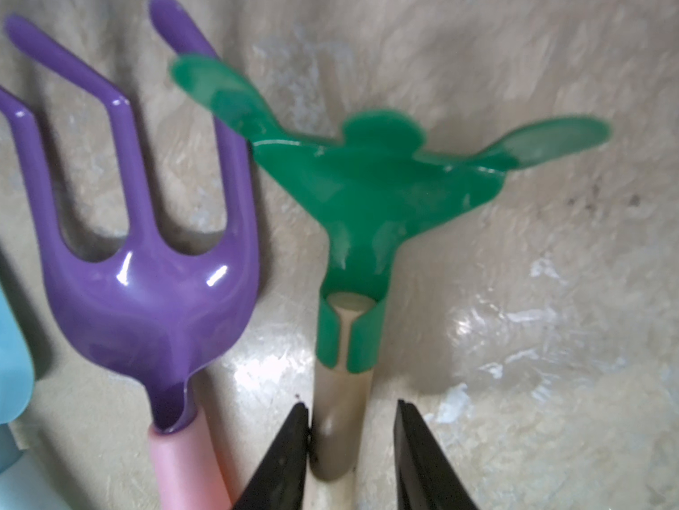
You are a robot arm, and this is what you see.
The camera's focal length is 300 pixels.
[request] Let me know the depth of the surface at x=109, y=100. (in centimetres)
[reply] Approximately 9.2 centimetres
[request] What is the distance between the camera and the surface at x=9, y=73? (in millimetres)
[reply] Approximately 96 millimetres
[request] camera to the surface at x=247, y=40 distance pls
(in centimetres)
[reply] Approximately 8.5 centimetres
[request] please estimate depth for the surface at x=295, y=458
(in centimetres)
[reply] Approximately 7.6 centimetres
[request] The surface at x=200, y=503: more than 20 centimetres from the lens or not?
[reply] No
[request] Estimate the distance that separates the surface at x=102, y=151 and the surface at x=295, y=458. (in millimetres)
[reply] Approximately 102 millimetres
